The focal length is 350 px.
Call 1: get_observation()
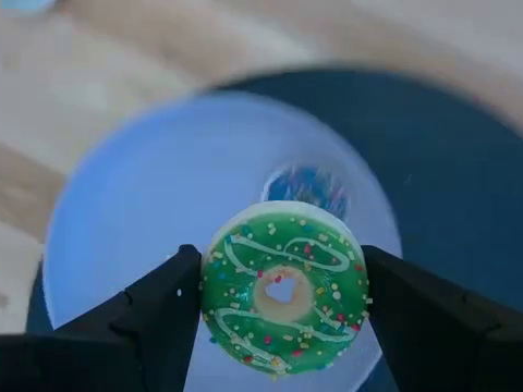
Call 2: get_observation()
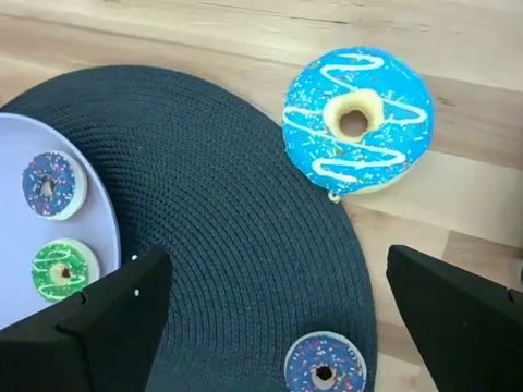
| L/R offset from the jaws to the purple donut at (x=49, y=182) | 148 millimeters to the left. |
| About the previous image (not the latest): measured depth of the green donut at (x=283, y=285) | 86 millimeters. |
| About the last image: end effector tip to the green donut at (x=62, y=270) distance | 197 millimeters. |
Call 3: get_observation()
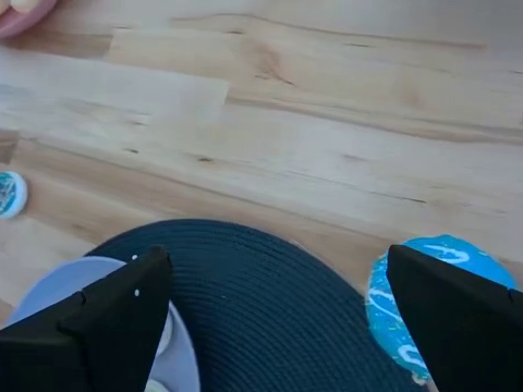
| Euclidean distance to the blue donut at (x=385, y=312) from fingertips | 130 millimeters. |
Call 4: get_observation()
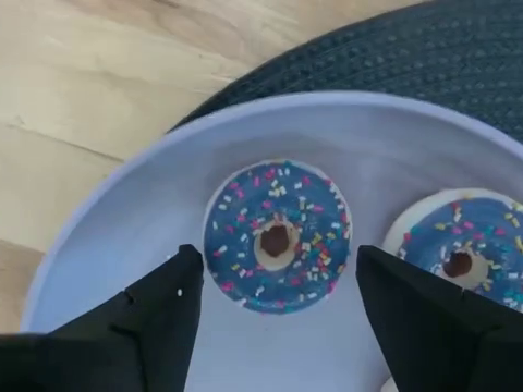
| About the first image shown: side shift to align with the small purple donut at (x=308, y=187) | 23 millimeters to the right. |
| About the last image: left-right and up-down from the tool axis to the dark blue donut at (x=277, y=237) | 1 millimeter to the left, then 9 millimeters up. |
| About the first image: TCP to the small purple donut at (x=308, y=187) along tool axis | 83 millimeters. |
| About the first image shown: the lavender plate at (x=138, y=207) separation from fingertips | 123 millimeters. |
